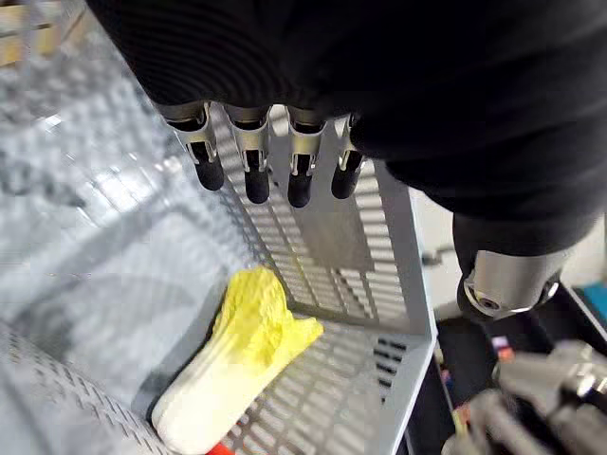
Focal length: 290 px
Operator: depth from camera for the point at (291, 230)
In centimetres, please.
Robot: Around 31.6 centimetres.
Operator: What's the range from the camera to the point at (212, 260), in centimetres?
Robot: Around 33.5 centimetres.
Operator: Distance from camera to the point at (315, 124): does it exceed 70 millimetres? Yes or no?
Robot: Yes.
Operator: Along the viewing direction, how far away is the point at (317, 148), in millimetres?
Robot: Around 163 millimetres.
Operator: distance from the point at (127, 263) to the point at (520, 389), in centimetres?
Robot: Around 33.0 centimetres.
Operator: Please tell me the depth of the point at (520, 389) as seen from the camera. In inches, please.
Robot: Around 7.8 inches.
